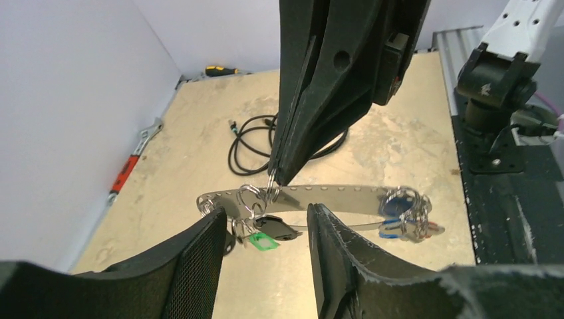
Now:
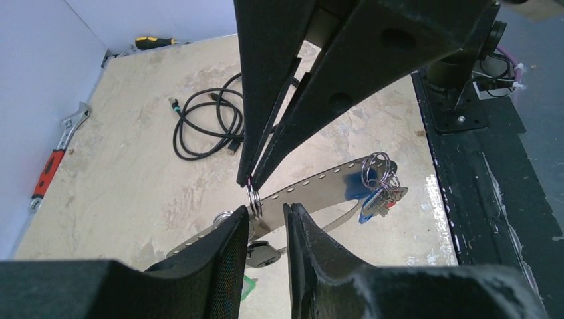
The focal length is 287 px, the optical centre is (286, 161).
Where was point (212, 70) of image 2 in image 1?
[268, 98]
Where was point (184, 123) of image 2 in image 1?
[239, 143]
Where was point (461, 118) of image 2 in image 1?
[497, 161]
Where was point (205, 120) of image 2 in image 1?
[257, 142]
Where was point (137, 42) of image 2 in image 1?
[206, 70]
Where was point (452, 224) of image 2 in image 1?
[479, 260]
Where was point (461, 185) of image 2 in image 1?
[491, 224]
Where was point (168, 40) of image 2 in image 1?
[232, 70]
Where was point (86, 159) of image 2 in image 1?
[155, 165]
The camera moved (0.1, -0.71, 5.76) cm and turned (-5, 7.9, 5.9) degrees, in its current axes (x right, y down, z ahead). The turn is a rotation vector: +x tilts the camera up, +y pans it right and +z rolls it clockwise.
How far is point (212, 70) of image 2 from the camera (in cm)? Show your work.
In image 1: (268, 98)
Lens distortion: small
Corrected for the turn = (268, 98) rotated by (5, -7.9, -5.9) degrees = (219, 74)
Parallax in x = 219 - 212 = 7 px, too small to triangulate
Estimated depth ≈ 62.3 cm
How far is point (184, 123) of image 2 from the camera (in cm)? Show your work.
In image 1: (239, 143)
Lens distortion: small
Corrected for the turn = (239, 143) rotated by (5, -7.9, -5.9) degrees = (194, 124)
Parallax in x = 194 - 184 = 10 px
Pixels from centre = 194 - 286 = -92 px
Depth = (focal length × move right - pixels from centre × move ahead) / parallax = (287 × 0.1 - (-92) × 5.76) / 10 = (28.7 - (-529.92)) / 10 = 558.62 / 10 = 55.9 cm
